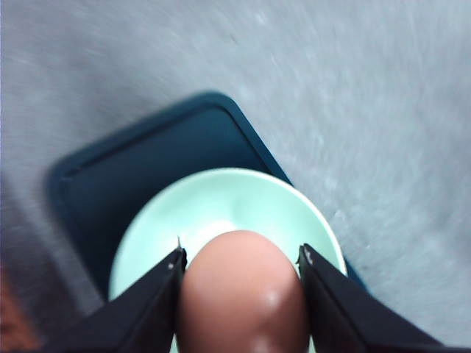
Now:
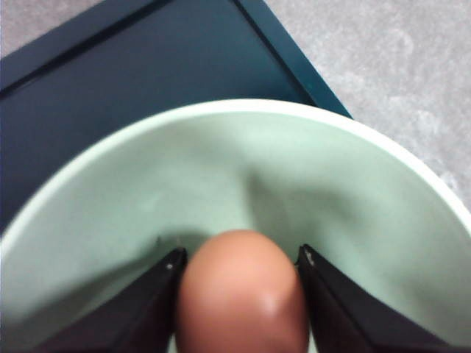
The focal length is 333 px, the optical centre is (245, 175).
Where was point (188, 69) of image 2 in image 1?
[203, 149]
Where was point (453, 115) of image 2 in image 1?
[344, 180]
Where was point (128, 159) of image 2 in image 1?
[184, 191]
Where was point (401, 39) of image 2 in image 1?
[317, 139]
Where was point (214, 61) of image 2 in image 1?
[217, 145]
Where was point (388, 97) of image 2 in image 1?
[309, 168]
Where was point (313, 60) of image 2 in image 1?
[270, 147]
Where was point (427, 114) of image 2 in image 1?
[329, 178]
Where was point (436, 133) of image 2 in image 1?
[334, 189]
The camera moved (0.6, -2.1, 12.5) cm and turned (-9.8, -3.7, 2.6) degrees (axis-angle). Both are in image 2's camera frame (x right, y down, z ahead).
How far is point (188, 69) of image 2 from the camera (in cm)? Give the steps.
Match in image 1: (203, 149)
Lens distortion: small
With the camera's turn undone = (203, 149) rotated by (9.8, 3.7, -2.6) degrees = (221, 92)
Disparity in x = 221 − 188 = 33 px
Pixels from centre = 221 − 245 = -24 px
Depth = (focal length × move right − pixels from centre × move ahead) / disparity = (333 × 0.6 − (-24) × 12.5) / 33 = (199.8 − (-300)) / 33 = 499.8 / 33 = 15.1 cm
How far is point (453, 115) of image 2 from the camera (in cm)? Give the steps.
Match in image 1: (344, 180)
Lens distortion: small
With the camera's turn undone = (344, 180) rotated by (9.8, 3.7, -2.6) degrees = (368, 117)
Disparity in x = 368 − 453 = -85 px
Pixels from centre = 368 − 245 = 123 px
Depth = (focal length × move right − pixels from centre × move ahead) / disparity = (333 × 0.6 − 123 × 12.5) / (-85) = (199.8 − 1537.5) / (-85) = -1337.7 / (-85) = 15.7 cm
